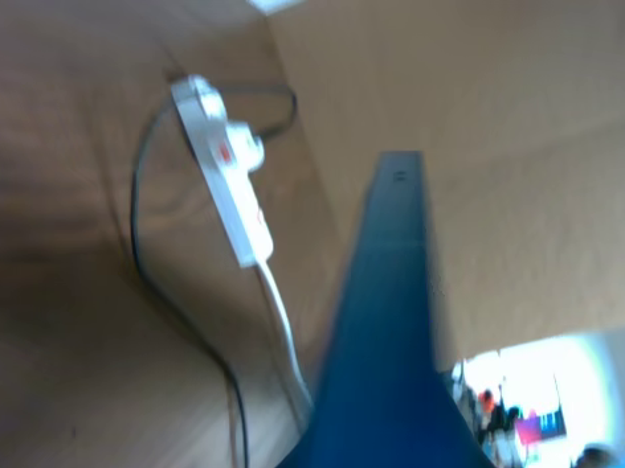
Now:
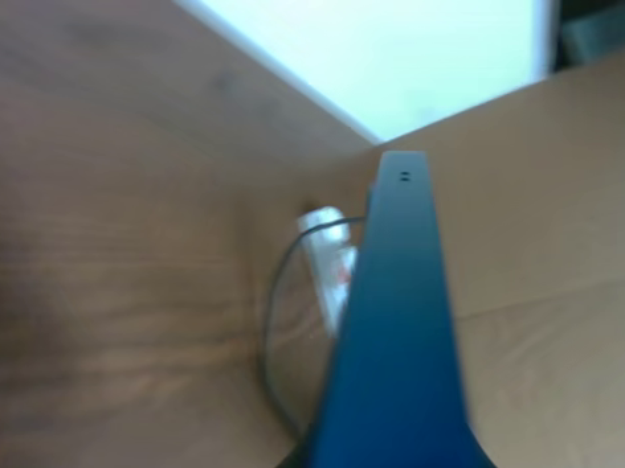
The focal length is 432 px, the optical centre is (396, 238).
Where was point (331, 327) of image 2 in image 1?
[215, 210]
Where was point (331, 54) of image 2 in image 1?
out of view
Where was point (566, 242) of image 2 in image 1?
[459, 121]
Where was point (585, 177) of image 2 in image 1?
[479, 54]
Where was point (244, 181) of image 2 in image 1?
[79, 39]
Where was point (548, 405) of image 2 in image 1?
[441, 275]
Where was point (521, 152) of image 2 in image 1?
[416, 24]
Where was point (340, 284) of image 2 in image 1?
[219, 164]
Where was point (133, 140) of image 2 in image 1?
out of view
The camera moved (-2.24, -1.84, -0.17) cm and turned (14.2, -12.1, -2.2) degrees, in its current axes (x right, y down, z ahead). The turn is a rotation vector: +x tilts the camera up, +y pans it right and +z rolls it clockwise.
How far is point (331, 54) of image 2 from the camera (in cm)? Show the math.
In image 1: out of view, so can't triangulate
Estimated depth ≈ 58.7 cm
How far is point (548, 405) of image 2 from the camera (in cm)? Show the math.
In image 1: (441, 275)
Lens distortion: small
With the camera's turn undone = (441, 275) rotated by (-14.2, 12.1, 2.2) degrees = (539, 396)
Parallax in x = 539 - 548 = -9 px, too small to triangulate
Estimated depth ≈ 83.1 cm
